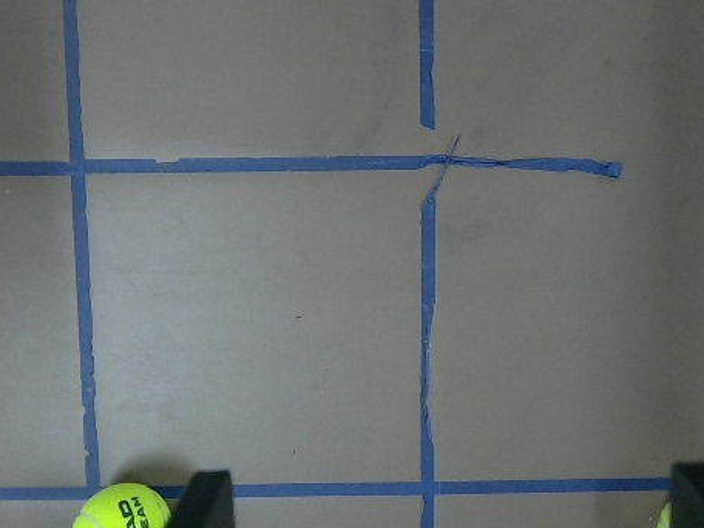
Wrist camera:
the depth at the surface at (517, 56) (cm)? 48.1 centimetres
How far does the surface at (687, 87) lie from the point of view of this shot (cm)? 47.9 centimetres
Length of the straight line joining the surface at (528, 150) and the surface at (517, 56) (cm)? 6.5 centimetres
